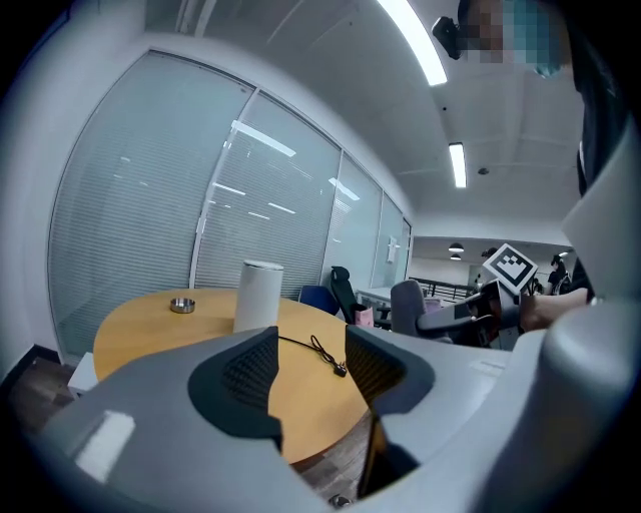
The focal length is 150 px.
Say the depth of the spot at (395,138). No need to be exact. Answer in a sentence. The camera is separated from the spot at (395,138) by 2.32 m.
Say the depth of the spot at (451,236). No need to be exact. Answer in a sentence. The camera is separated from the spot at (451,236) by 3.31 m.
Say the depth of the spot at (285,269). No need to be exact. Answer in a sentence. The camera is separated from the spot at (285,269) by 1.23 m.
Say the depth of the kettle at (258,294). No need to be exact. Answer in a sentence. The camera is separated from the kettle at (258,294) by 0.41 m.
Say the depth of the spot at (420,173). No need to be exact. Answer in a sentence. The camera is separated from the spot at (420,173) by 2.99 m.
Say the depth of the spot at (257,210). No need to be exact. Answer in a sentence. The camera is separated from the spot at (257,210) by 1.02 m.
